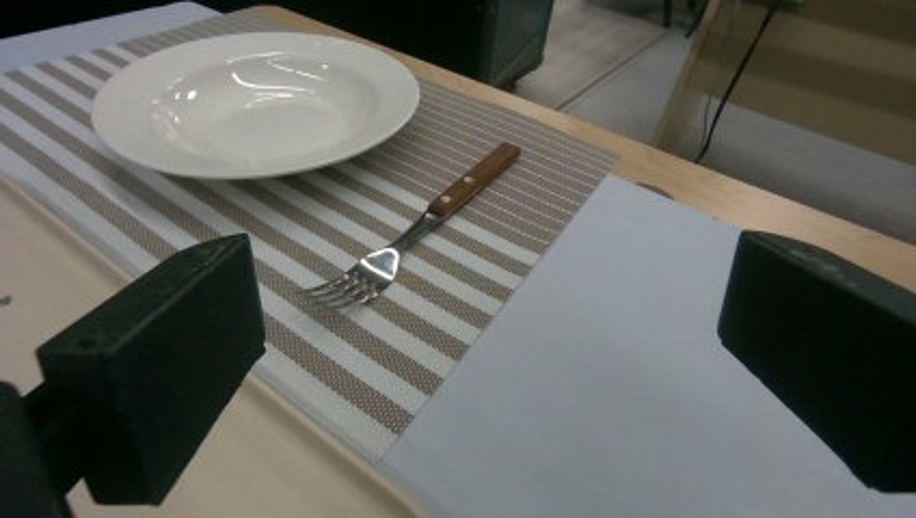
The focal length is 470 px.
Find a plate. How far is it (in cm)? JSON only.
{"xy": [258, 104], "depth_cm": 37.1}
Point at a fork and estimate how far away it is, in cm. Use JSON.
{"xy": [364, 281], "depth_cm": 25.5}
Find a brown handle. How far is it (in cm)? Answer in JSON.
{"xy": [497, 160], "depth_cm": 33.5}
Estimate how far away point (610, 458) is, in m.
0.20
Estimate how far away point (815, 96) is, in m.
1.15
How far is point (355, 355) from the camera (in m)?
0.22
